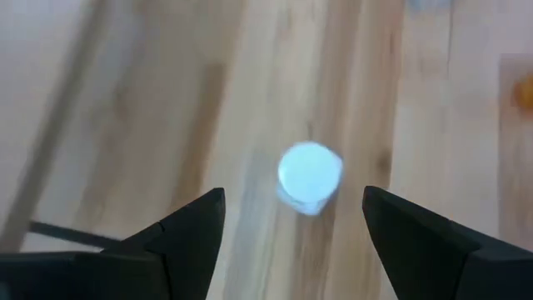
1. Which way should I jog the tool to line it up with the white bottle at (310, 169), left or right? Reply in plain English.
In this image, the white bottle at (310, 169) sits on the gripper's right.
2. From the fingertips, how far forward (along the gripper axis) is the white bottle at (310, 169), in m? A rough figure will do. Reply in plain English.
Counting only the direction the gripper points, the white bottle at (310, 169) is ahead of the jaw tips by 0.06 metres.
